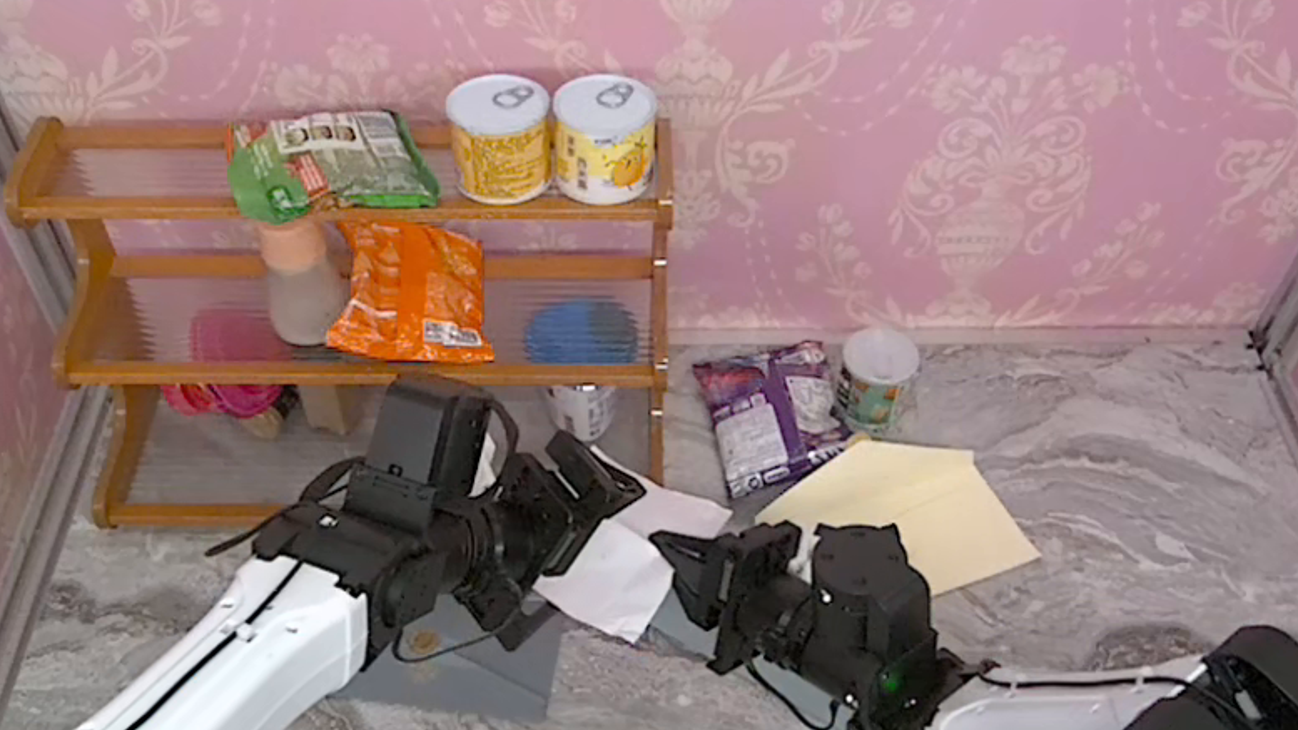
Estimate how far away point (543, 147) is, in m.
0.90
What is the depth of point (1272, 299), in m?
1.23
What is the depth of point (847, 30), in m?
1.00
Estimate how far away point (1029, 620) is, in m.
1.03
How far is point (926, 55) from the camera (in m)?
1.02
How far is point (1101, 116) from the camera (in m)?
1.06
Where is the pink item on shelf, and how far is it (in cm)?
(221, 333), 104.9 cm
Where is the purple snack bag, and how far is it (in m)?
(775, 413), 1.117 m
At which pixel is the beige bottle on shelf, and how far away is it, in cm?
(303, 288), 97.8 cm
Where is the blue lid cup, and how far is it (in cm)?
(573, 333), 108.0 cm
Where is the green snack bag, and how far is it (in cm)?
(293, 167), 88.4 cm
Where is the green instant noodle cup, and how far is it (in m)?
(877, 365), 1.116 m
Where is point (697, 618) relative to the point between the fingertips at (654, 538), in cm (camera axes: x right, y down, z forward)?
2.8, 5.0, -6.1
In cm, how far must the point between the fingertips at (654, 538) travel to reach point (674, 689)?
15.2
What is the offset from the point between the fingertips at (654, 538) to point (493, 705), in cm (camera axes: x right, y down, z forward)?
-12.4, 13.6, 7.0
